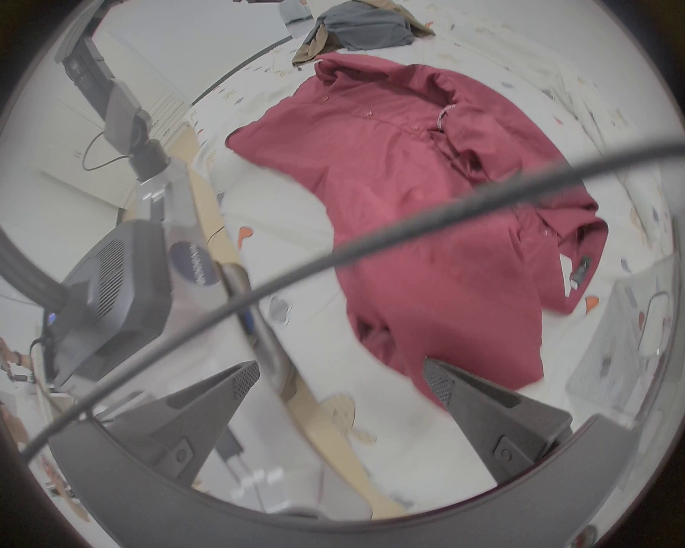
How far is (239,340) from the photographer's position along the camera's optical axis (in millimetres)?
190

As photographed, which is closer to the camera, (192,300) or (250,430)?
(250,430)

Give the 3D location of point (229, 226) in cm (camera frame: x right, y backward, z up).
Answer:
(-20.0, -29.5, 8.5)

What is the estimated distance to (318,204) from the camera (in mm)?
249

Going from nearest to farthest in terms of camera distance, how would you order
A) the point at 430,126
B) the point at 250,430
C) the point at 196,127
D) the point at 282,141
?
the point at 250,430 → the point at 430,126 → the point at 282,141 → the point at 196,127

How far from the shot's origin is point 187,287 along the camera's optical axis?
0.17 m

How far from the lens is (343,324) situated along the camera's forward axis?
210 millimetres

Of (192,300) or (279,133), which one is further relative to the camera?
(279,133)

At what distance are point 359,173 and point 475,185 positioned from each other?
15.0cm

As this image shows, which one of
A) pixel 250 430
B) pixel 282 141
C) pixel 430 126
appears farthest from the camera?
pixel 282 141

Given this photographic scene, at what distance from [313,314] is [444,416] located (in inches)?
7.74

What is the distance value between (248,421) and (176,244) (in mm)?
231

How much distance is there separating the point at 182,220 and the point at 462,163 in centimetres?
43.4

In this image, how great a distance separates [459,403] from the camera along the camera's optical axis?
0.196 ft

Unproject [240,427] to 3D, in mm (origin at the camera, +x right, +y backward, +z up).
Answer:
(-104, -142, -158)

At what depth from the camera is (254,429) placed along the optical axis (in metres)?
0.14

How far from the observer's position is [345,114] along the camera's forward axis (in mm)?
268

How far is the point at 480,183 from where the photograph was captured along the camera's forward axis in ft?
0.60

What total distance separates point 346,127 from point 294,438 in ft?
1.43

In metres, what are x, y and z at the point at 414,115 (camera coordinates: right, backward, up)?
(0.119, -0.233, 0.260)

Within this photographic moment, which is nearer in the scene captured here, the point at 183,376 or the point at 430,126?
the point at 183,376

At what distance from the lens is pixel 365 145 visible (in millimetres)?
243

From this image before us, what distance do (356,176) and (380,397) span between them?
0.27m
